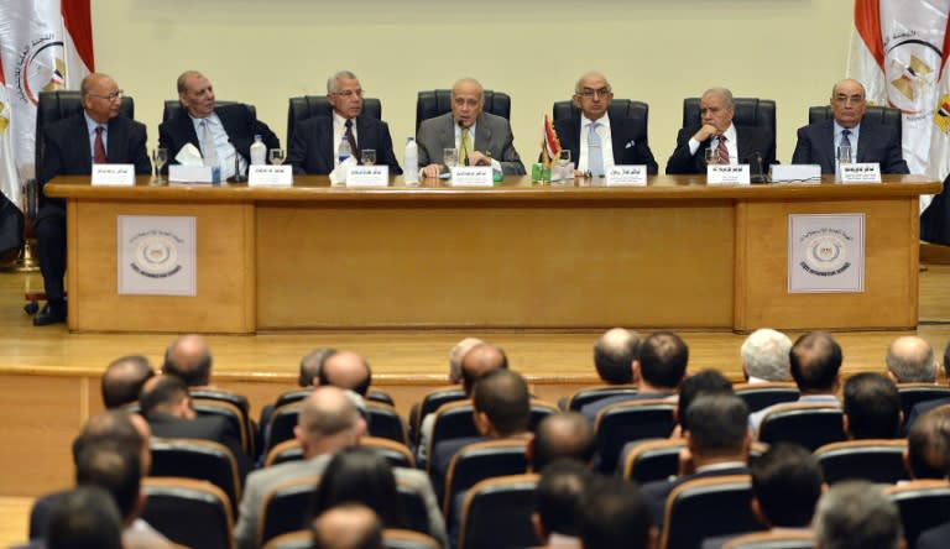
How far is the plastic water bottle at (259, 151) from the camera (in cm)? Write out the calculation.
Edges: (258, 134), (258, 165)
Actual size ~ 14.8 cm
Size in the image = 165 - 134 = 31 px
Focal length ~ 2960 px
Distance = focal length * actual size / size in the image = 2960 * 14.8 / 31 = 1413.2 cm
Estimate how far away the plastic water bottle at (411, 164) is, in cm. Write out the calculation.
Edges: (408, 137), (412, 185)
Actual size ~ 22.5 cm
Size in the image = sqrt((412 - 408)**2 + (185 - 137)**2) = 48 px
Distance = focal length * actual size / size in the image = 2960 * 22.5 / 48 = 1387.5 cm
